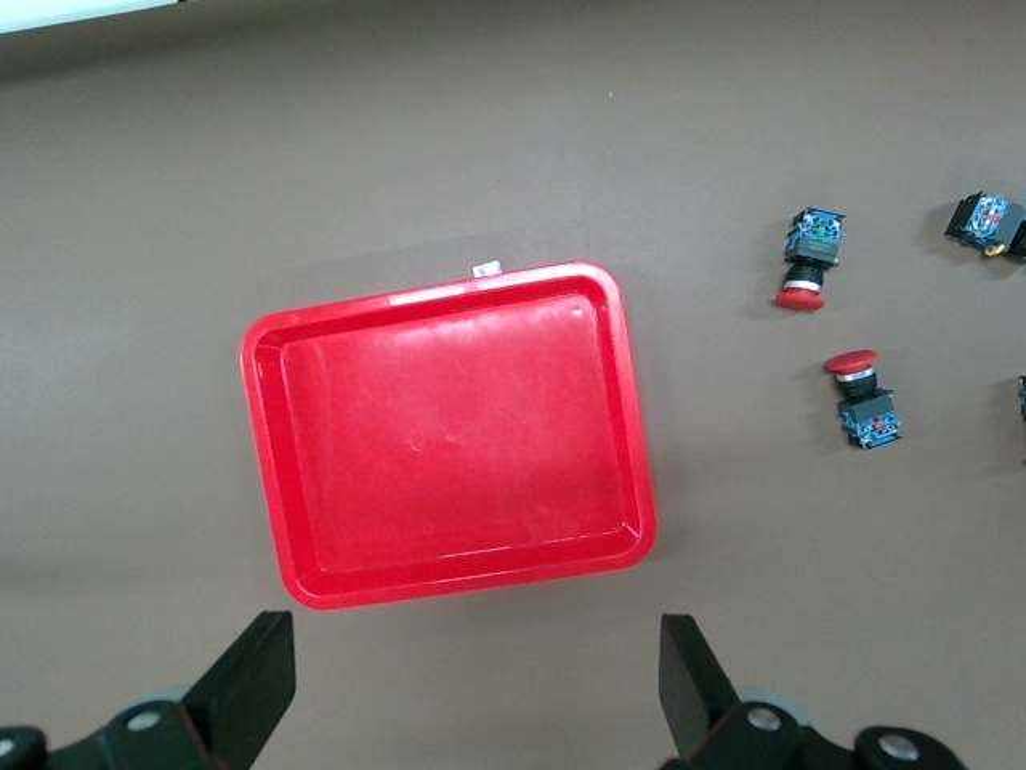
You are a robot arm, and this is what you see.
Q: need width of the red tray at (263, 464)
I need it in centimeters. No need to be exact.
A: 33 cm
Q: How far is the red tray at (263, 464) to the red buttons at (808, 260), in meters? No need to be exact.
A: 0.49 m
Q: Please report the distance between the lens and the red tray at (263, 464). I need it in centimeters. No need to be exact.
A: 54 cm
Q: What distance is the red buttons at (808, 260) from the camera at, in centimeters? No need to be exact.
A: 51 cm
